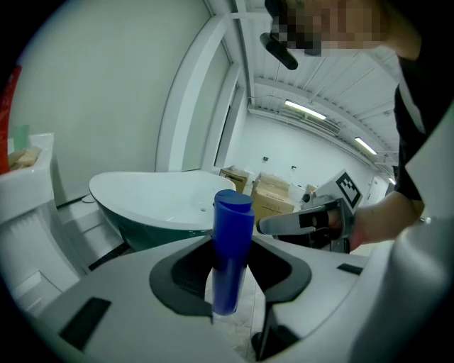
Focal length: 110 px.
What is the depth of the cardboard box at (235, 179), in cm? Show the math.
Physical span ≈ 46.5 cm
Edges: (219, 174), (245, 183)
Span in the image = √((245 - 219)² + (183 - 174)²) = 28 px
Distance from the camera = focal length × physical span / span in the image = 110 × 46.5 / 28 = 182.7 cm
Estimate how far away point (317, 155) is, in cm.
330.2
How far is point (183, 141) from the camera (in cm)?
98.8
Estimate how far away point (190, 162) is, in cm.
153.5
